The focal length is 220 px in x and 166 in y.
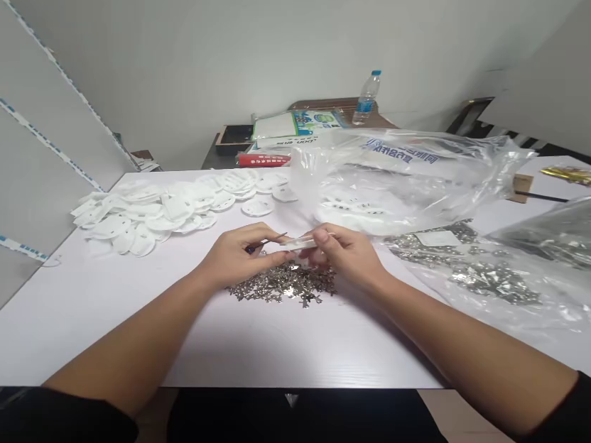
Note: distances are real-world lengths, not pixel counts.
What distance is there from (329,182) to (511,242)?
1.118 ft

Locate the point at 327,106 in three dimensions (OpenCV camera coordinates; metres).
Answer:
(0.138, -0.722, 1.142)

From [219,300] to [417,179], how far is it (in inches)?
18.89

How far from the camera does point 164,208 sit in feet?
1.314

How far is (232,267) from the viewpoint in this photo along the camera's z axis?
0.815 ft

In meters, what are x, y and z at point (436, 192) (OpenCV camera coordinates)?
(0.257, -0.070, 0.474)

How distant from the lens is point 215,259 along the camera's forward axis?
24.7 cm

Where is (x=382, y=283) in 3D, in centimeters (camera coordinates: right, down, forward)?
(9.4, 9.2, 26.3)

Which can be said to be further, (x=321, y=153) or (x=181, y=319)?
(x=321, y=153)

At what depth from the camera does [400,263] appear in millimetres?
383

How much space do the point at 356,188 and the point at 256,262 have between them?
0.363m

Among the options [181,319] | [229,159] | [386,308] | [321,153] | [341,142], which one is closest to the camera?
[181,319]

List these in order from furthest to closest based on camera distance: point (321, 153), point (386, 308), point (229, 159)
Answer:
1. point (229, 159)
2. point (321, 153)
3. point (386, 308)

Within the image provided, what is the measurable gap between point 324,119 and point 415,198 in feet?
2.509

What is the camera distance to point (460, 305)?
334 mm

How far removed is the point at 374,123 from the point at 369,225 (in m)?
0.932

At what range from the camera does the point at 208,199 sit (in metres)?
0.430

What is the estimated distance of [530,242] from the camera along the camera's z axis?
41.3cm

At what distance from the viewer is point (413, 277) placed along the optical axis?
364mm

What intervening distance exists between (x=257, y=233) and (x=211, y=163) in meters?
0.758

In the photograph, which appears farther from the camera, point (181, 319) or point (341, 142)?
point (341, 142)

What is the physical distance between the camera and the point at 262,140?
87.4cm
